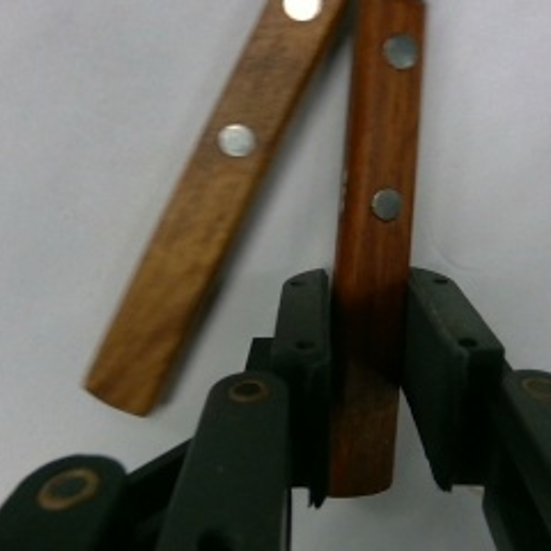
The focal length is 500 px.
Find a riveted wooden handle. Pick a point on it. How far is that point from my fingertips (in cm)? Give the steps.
Where the fingertips would meet: at (365, 309), depth ≈ 11.4 cm
Riveted wooden handle: at (157, 315), depth ≈ 10.3 cm
Ahead = object depth − fingertip depth = 10.3 − 11.4 = -1.1 cm
Right of the fingertips ≈ -4.4 cm
Down from the fingertips ≈ 0.1 cm
Distance = √(ahead² + right² + down²) = √((-1.1)² + (-4.4)² + 0.1²) = 4.5 cm
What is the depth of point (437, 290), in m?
0.085
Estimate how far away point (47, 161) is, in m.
0.105
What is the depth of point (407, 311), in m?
0.089
